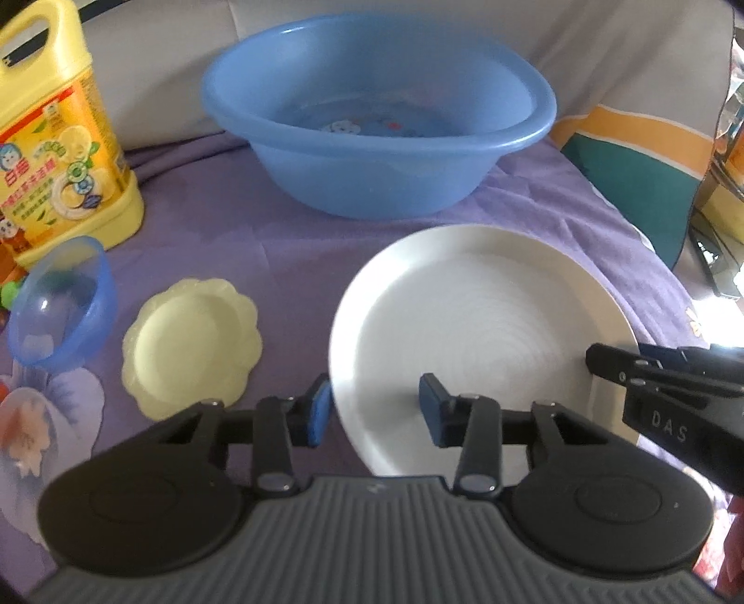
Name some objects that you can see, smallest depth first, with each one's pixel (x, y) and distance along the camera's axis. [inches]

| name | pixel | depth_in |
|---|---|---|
| yellow scalloped dish | [194, 340] | 7.5 |
| blue plastic basin | [364, 115] | 12.8 |

